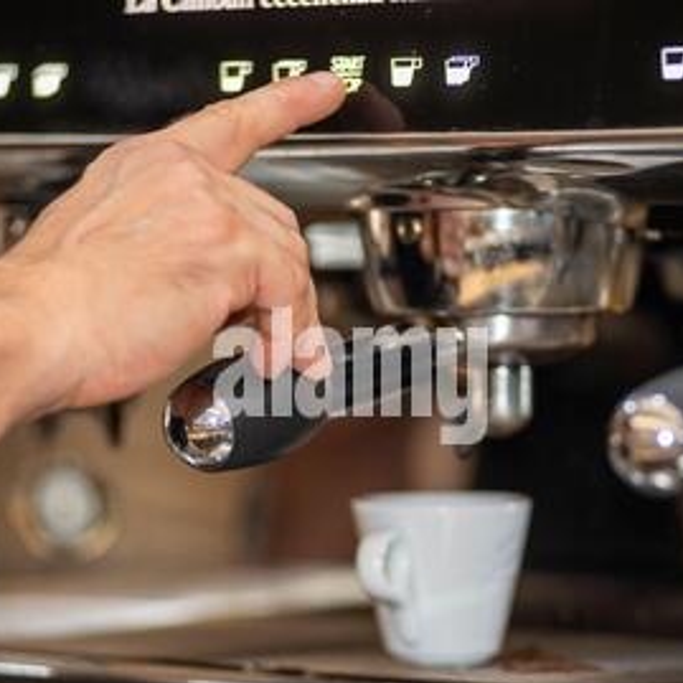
Point (397, 437) is at a depth of 1135 mm.
Between the black portafilter handle at (272, 410) and the second white cup at (443, 572), the one lying at greater depth is the second white cup.
The camera depth at the second portafilter at (460, 285) is 856 mm.
Point (59, 336) lies at roughly 764 mm from the camera.
The nearer to the camera, of point (595, 255) and point (554, 415), is point (595, 255).
